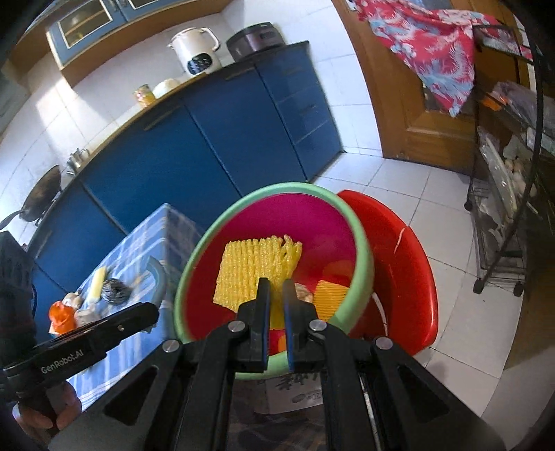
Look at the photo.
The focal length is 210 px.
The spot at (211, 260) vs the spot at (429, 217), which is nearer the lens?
spot at (211, 260)

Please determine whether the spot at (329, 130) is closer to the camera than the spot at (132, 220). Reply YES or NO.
NO

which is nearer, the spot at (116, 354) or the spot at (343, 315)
spot at (343, 315)

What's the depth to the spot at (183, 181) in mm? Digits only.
737

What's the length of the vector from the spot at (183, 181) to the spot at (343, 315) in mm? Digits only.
756

